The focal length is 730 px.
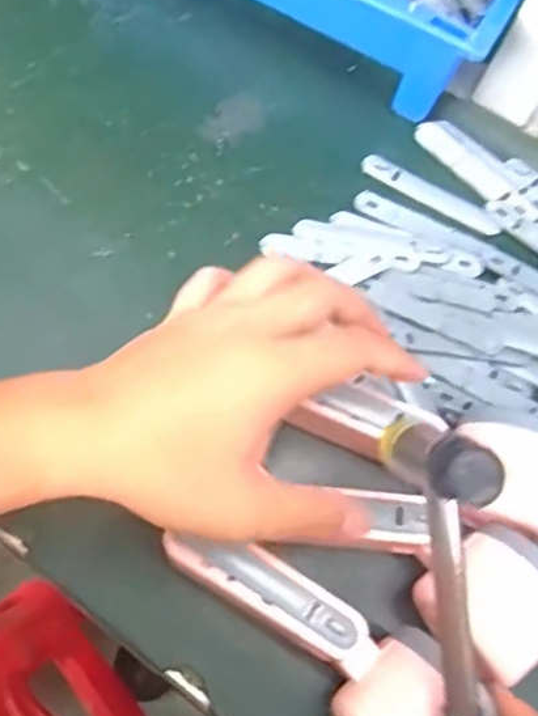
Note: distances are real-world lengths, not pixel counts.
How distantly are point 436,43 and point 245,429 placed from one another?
0.905 ft

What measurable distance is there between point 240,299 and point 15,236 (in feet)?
0.61

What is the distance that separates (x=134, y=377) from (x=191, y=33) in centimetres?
31.6

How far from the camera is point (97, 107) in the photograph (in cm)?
47.6

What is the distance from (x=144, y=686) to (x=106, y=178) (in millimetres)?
796

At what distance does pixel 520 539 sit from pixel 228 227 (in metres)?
0.24

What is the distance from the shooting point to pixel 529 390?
1.448 feet

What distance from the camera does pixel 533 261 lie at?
0.47m

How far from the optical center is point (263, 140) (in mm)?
484

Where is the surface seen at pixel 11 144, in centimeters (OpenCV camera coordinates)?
(-17.0, -14.2, 46.1)

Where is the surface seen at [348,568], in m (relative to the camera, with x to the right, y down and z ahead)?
(0.041, 0.111, 0.407)

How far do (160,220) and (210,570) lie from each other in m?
0.22

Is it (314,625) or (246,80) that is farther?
(246,80)

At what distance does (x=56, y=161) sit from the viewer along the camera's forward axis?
18.16 inches

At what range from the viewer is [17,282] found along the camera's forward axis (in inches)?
17.09

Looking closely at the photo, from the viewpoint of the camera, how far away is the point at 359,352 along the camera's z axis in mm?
332

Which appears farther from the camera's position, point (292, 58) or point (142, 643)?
point (292, 58)

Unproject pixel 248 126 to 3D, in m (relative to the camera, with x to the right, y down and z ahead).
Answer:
(-0.015, -0.157, 0.486)

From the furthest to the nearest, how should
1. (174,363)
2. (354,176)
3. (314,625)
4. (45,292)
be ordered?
(354,176) > (45,292) > (314,625) > (174,363)

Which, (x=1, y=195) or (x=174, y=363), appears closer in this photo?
(x=174, y=363)

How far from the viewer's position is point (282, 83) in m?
0.50

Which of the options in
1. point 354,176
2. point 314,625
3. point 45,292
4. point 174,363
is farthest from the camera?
point 354,176

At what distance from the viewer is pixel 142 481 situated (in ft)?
0.96
